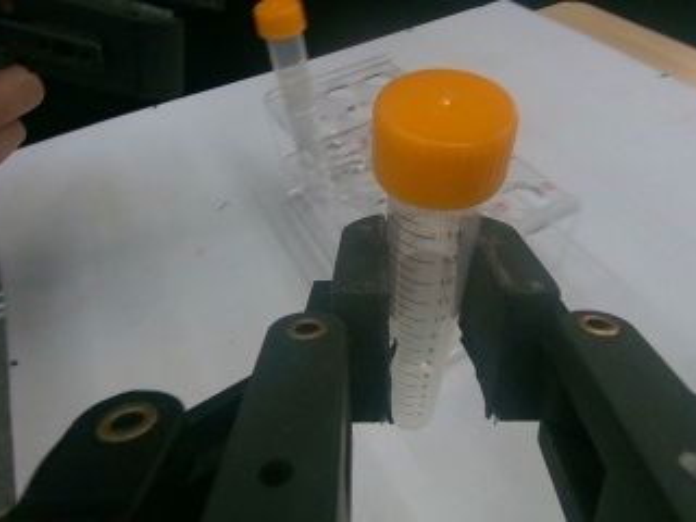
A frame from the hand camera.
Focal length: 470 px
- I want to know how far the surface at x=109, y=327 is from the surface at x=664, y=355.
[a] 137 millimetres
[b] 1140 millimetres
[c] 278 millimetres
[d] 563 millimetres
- c
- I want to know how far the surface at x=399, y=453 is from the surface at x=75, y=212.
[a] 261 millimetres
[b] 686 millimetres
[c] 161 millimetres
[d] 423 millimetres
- a
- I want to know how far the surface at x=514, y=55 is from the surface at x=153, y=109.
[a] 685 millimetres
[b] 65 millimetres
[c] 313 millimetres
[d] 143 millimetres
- c
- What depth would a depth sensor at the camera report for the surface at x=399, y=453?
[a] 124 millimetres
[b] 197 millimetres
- b
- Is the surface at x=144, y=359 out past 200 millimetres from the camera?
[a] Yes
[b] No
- a
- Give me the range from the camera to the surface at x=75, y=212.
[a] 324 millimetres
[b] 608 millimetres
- a
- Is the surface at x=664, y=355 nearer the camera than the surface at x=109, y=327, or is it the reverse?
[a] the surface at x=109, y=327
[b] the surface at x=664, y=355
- b
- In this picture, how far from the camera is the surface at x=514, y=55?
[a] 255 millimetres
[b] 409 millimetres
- b
